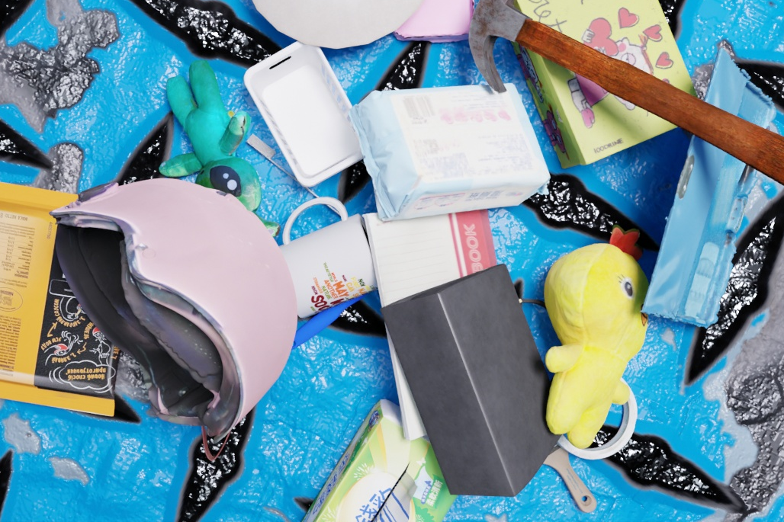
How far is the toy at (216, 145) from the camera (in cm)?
69.3
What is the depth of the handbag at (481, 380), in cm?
65.3
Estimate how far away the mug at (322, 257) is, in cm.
68.2
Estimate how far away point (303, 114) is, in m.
0.669
